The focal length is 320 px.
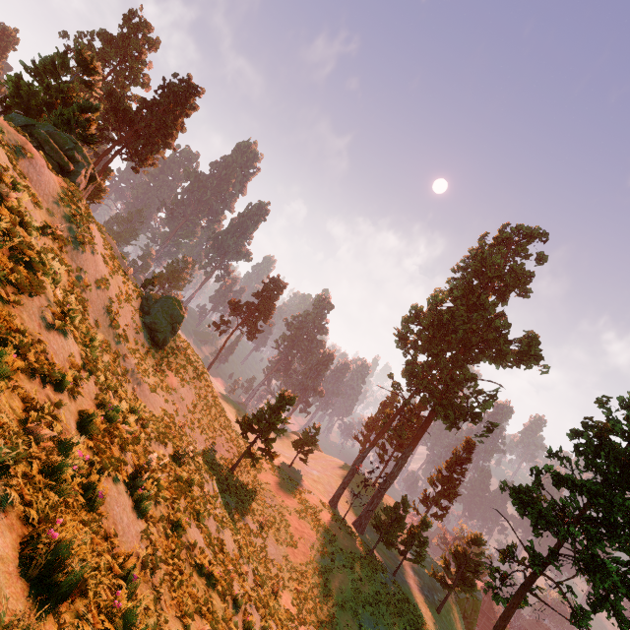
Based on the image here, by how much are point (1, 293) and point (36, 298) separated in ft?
3.44

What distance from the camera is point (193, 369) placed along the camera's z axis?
97.3 feet

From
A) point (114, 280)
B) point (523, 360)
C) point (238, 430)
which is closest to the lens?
point (114, 280)

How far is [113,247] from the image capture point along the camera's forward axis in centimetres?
2486

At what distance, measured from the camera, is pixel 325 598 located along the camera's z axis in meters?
21.9

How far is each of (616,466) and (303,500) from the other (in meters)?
24.3

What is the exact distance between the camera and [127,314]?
20.2 metres

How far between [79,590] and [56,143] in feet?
75.2

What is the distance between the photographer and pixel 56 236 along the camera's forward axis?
13523 mm

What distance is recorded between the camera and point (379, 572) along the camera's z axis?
1099 inches

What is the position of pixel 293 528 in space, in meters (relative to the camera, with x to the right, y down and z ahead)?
(-1.78, 17.90, 26.45)

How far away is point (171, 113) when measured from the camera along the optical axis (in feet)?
136

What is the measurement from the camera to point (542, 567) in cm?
1689

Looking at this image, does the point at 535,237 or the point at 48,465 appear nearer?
the point at 48,465

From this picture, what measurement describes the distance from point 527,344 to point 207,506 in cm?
3224

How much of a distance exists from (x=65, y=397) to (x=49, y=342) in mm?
1088

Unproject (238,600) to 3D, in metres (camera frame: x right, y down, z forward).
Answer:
(-2.13, 7.99, 8.80)

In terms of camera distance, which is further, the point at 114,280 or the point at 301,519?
the point at 301,519

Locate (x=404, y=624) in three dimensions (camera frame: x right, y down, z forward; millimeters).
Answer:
(6902, 23987, 24406)

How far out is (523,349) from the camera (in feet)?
102

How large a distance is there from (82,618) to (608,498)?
923 inches

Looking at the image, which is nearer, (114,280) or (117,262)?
(114,280)

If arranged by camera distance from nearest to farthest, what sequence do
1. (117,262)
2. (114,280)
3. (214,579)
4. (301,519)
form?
1. (214,579)
2. (114,280)
3. (117,262)
4. (301,519)
